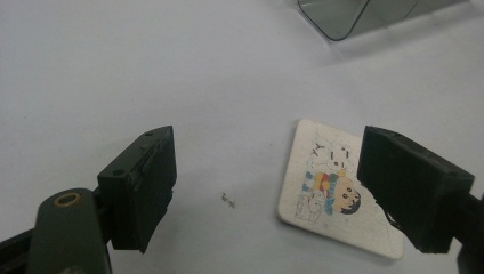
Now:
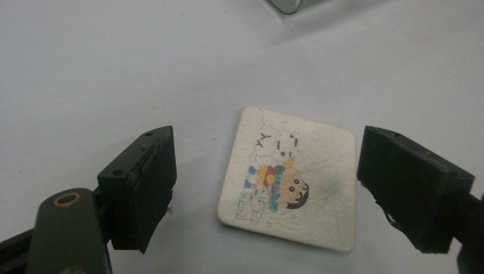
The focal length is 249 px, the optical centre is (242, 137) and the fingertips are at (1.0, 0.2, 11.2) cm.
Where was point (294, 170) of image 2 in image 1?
[346, 179]
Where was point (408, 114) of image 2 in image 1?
[446, 140]
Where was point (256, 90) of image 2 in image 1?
[308, 105]
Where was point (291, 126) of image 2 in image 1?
[343, 139]
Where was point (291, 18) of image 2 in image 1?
[337, 44]
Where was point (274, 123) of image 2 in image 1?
[327, 136]
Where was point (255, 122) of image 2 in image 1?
[310, 133]
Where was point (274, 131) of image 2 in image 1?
[327, 143]
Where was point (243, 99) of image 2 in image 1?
[297, 112]
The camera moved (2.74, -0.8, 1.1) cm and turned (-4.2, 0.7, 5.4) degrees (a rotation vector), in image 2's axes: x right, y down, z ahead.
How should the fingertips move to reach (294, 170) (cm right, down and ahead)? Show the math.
In image 1: (346, 179)
Lens distortion: small
With the camera's turn undone = (346, 179) rotated by (4.2, -0.7, -5.4) degrees = (344, 151)
Parallax in x = 344 - 294 = 50 px
Pixels from centre = 344 - 242 = 102 px
Depth = (focal length · move right - pixels from centre · move ahead) / parallax = (249 · 2.74 - 102 · 1.1) / 50 = (682.26 - 112.2) / 50 = 570.06 / 50 = 11.4 cm
Right of the camera = (x - centre x) · depth / focal length = (294 - 242) · 11.4 / 249 = 2.4 cm
Down from the camera = (y - centre y) · depth / focal length = (170 - 137) · 11.4 / 249 = 1.5 cm
Offset = (right, down, depth) - fingertips = (2.4, 1.5, 11.4) - (1.0, 0.2, 11.2) = (1.4, 1.3, 0.2) cm
Between the fingers? maybe
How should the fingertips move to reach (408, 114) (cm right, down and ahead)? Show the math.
In image 1: (446, 140)
Lens distortion: small, but the point shifts too little to triangulate reliably
Depth by eye ≈ 13.8 cm
Right of the camera = (x - centre x) · depth / focal length = (408 - 242) · 13.8 / 249 = 9.2 cm
Down from the camera = (y - centre y) · depth / focal length = (114 - 137) · 13.8 / 249 = -1.3 cm
Offset = (right, down, depth) - fingertips = (9.2, -1.3, 13.8) - (1.0, 0.2, 11.2) = (8.2, -1.5, 2.6) cm
Between the fingers? no
